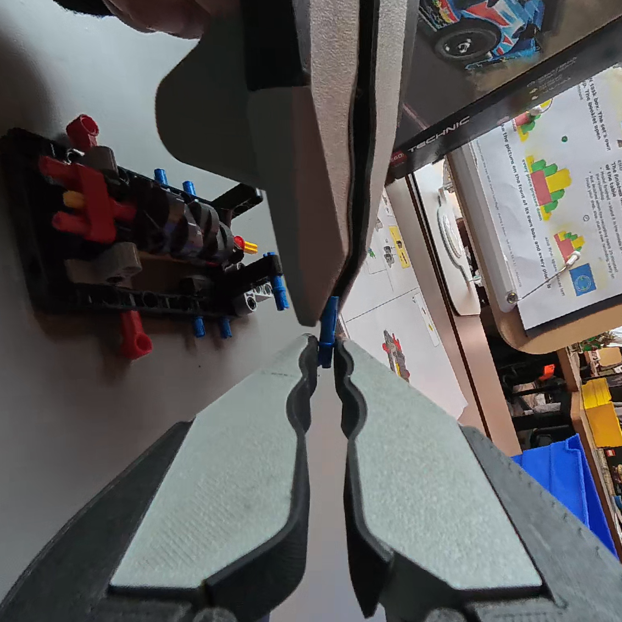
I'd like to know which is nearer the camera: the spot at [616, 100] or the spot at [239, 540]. spot at [239, 540]
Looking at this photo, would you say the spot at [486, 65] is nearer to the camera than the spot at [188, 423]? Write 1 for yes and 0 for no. 0
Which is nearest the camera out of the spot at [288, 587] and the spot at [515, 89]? spot at [288, 587]
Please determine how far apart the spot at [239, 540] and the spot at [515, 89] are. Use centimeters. 44.1
